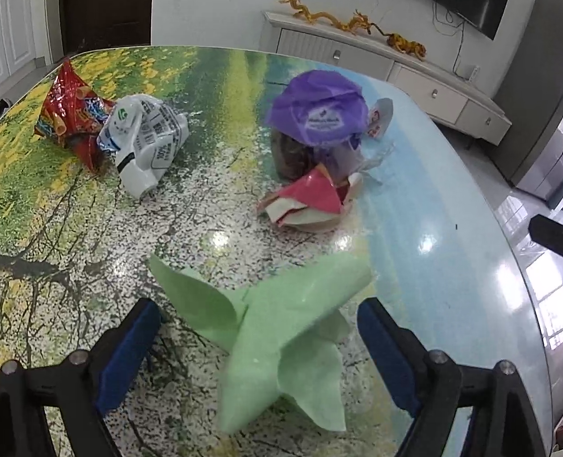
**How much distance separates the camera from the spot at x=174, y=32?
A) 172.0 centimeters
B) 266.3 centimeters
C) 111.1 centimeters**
C

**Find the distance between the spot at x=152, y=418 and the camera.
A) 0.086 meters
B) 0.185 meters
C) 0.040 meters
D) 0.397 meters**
A

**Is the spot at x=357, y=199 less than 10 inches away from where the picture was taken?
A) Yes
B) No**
A

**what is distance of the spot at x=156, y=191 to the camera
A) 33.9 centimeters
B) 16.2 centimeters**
B

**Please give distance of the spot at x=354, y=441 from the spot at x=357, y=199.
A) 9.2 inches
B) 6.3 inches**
B

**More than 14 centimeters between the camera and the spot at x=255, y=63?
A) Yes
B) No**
A

